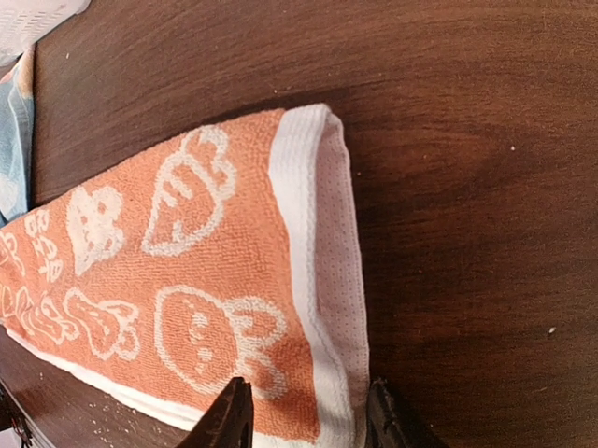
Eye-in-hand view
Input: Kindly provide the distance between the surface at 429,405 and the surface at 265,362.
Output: 5.6 centimetres
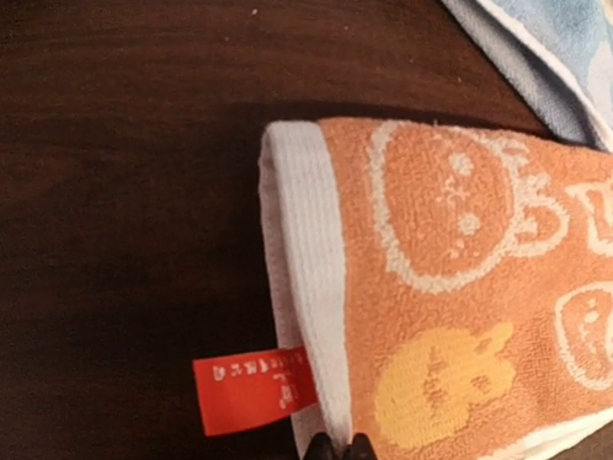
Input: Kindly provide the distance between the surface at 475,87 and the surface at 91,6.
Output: 13.7 centimetres
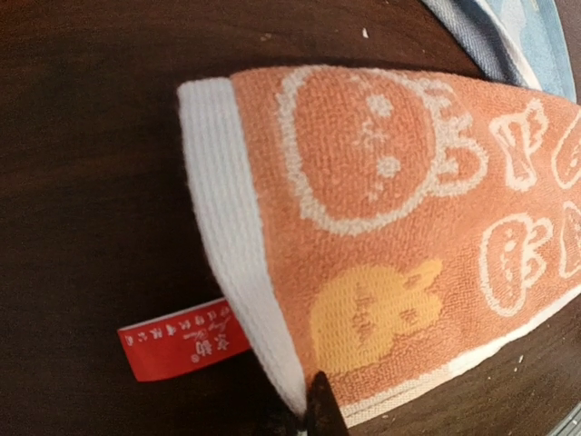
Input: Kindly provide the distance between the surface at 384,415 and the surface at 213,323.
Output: 8.2 centimetres
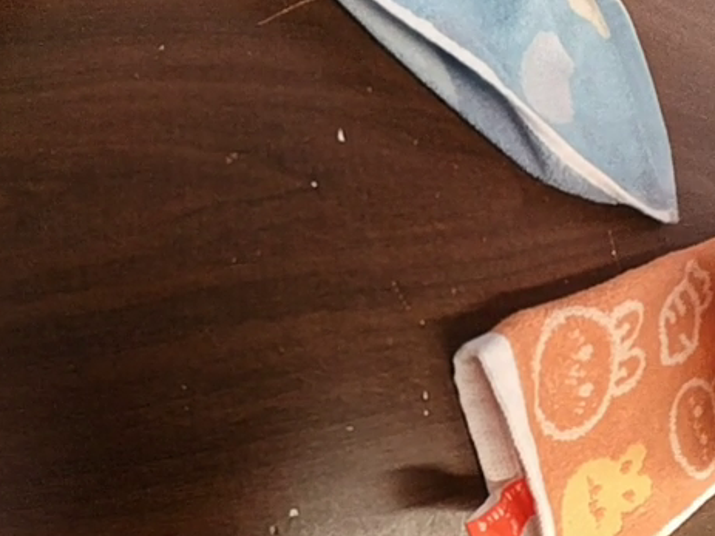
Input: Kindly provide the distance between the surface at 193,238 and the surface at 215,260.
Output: 1.0 centimetres
